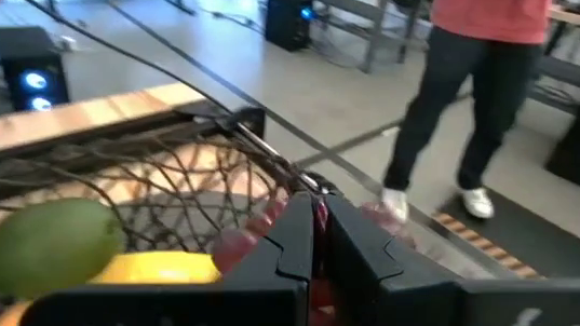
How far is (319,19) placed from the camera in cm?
342.3

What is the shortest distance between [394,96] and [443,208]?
1218mm

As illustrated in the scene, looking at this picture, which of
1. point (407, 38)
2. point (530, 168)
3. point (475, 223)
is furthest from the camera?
point (407, 38)

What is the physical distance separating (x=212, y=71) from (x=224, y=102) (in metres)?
0.505

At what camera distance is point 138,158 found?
434 mm

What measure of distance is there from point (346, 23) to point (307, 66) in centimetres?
71.1

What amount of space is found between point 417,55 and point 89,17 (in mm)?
3236

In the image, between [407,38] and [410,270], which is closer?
[410,270]

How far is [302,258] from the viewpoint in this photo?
67mm

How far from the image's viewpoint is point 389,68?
124.56 inches

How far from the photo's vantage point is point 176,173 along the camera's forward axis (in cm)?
42.0

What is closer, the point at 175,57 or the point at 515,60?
the point at 515,60

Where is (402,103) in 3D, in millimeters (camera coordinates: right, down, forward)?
(835, -447, 2608)

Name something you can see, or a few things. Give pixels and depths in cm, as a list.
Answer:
- pear [51, 243]: 21.5 cm
- banana [164, 271]: 25.4 cm

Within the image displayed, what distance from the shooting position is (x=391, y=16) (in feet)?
10.632

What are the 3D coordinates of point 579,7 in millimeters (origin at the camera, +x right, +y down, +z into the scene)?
(1796, -967, 2133)

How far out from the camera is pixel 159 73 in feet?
8.234

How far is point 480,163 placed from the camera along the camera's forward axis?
62.04 inches
